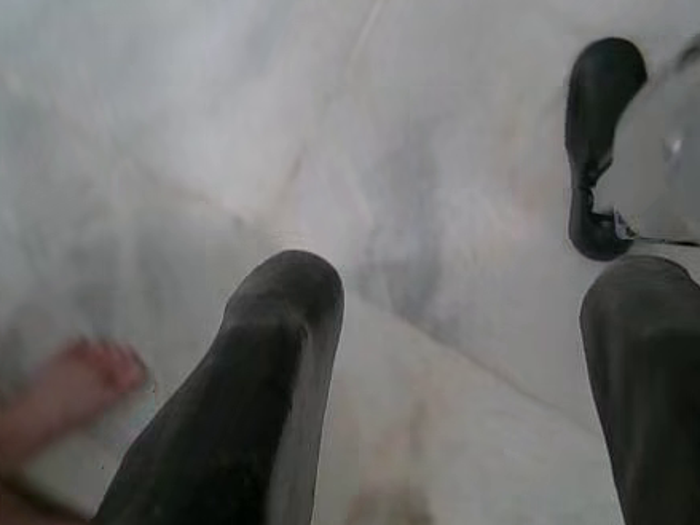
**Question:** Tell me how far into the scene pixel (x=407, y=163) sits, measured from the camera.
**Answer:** 23.5 inches.

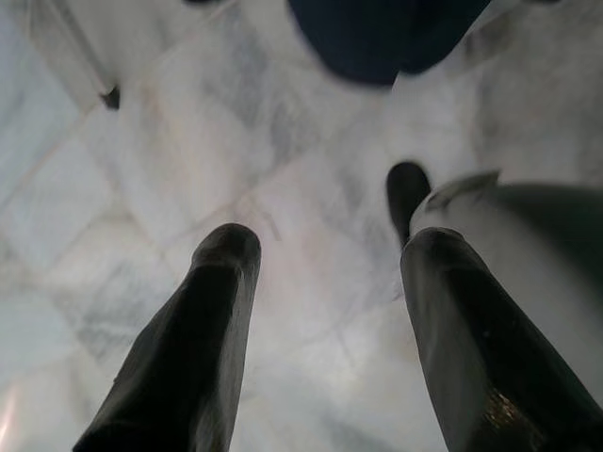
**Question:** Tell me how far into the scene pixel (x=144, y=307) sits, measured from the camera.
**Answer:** 26.8 inches.

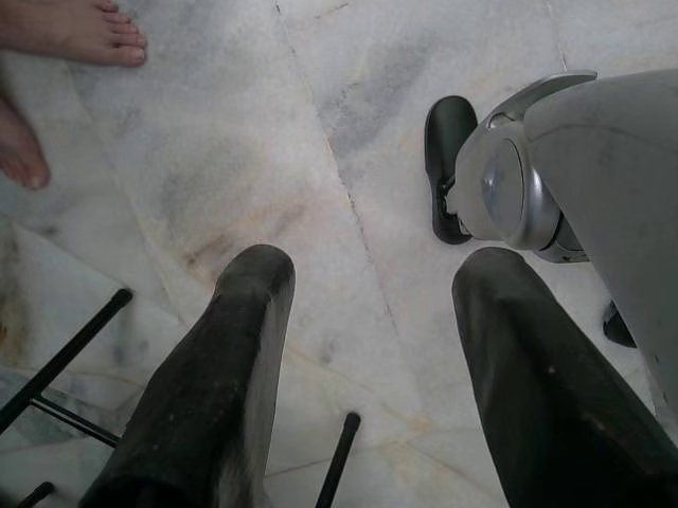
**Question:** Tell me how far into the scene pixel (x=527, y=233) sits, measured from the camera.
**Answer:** 9.1 inches.

